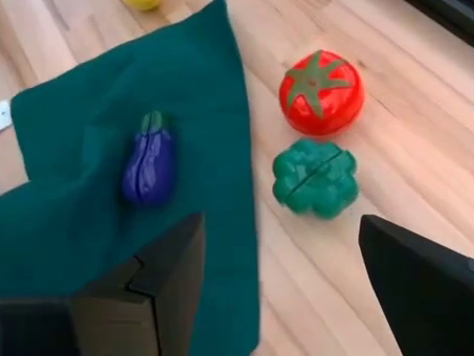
Project the fingertip-to-purple eggplant vector onto the approach axis: how long is it? Answer: 119 millimetres
pointing line of jaws within 31 millimetres of the tomato at pixel (320, 94) Answer: no
Work out how far the green pepper is from the camera's viewpoint. Answer: 187 millimetres
what in-plane offset gets the end effector aligned with the teal cloth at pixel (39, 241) in the wrist cam view Answer: 130 millimetres to the left, then 50 millimetres down
Does the ray from the fingers go within 13 millimetres of the green pepper? Answer: no
Left of the end effector or right of it, where's the purple eggplant? Answer: left
how far ahead of the gripper tips is the tomato at pixel (320, 94) along its axis Answer: 118 millimetres
How far forward is the teal cloth, measured from the fingertips along where the gripper points? Answer: 72 millimetres
